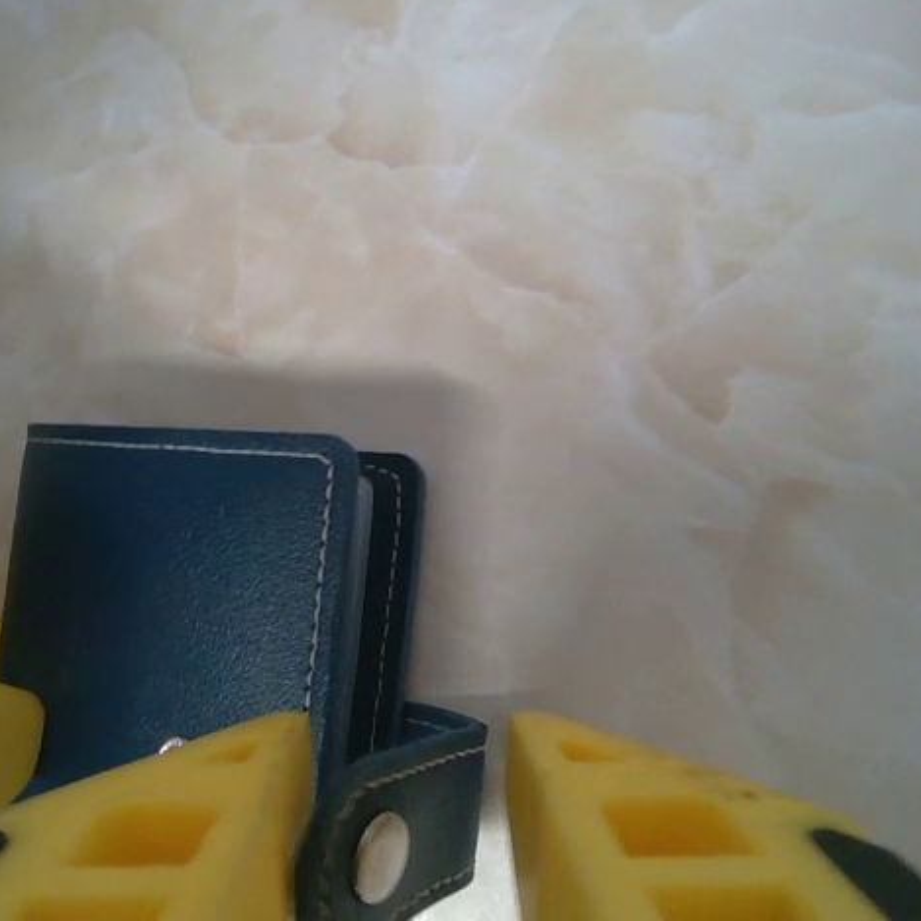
In the wrist view, how should the gripper be shifted to sit in line with the card holder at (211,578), in mm? Use signs: + is right and up.

(-30, +6)

If I'm looking through this camera, how far away is the card holder, in mm?

116

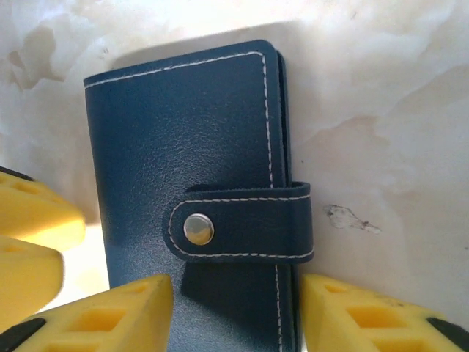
In the wrist view, how should the gripper be shifted to sit in line with the wallet, in mm? Count right and up as positive.

(-10, +30)

If I'm looking through this camera, how far away is the snap strap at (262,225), in mm?

78

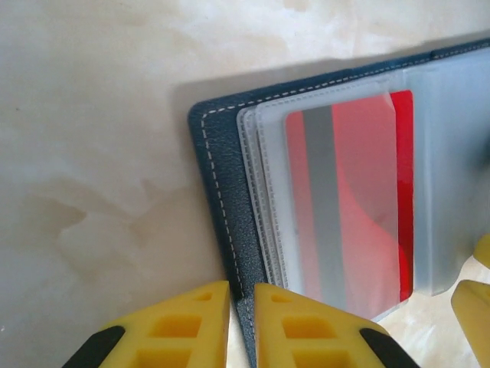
In the wrist view, how should the gripper be shifted to sit in line with the stitched navy cover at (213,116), in mm? Use signs: + is right and up.

(-8, +52)

If I'm looking through this camera, how far away is the stitched navy cover, in mm?

84

